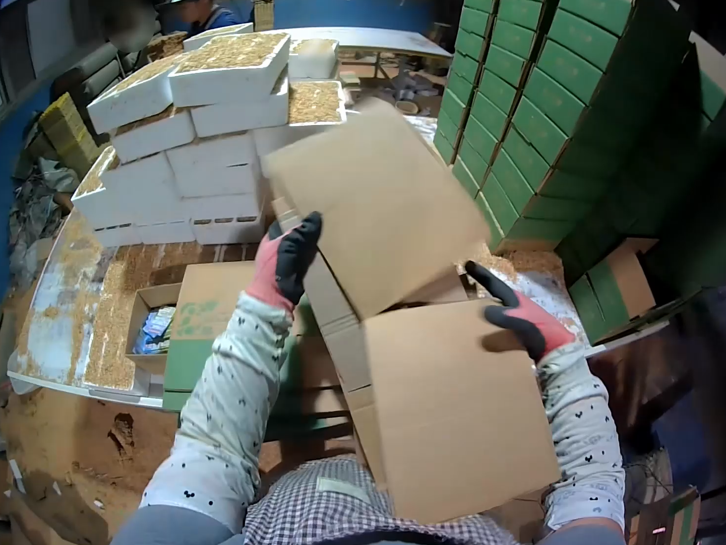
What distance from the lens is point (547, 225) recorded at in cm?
74.3

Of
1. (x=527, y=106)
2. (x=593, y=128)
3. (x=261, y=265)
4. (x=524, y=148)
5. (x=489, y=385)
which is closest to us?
(x=489, y=385)

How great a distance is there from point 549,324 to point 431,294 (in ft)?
0.488

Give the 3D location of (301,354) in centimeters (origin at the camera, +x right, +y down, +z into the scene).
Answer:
(-10.2, 13.5, 48.4)

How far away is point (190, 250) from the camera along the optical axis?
0.687 m

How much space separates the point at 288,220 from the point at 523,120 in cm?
64.2

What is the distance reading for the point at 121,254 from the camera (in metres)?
0.678

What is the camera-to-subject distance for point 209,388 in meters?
0.281

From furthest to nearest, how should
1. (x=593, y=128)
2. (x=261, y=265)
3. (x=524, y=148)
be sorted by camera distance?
(x=524, y=148) > (x=593, y=128) > (x=261, y=265)

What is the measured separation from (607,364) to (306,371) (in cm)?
217.8

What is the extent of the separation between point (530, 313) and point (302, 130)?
0.499 meters

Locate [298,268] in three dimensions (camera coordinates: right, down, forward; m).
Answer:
(-0.076, -0.005, 0.348)

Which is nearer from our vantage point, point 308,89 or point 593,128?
point 593,128

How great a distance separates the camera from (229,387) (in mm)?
283

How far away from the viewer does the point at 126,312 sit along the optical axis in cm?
56.3

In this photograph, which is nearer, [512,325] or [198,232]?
[512,325]

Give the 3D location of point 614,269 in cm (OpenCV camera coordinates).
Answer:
(67.6, -1.8, 60.8)

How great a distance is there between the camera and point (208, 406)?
0.877 ft

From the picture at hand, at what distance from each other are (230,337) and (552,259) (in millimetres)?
957

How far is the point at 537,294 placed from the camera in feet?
2.628

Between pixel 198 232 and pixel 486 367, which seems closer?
pixel 486 367

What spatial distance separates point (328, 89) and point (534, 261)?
77.9cm

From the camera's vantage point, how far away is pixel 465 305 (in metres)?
0.349
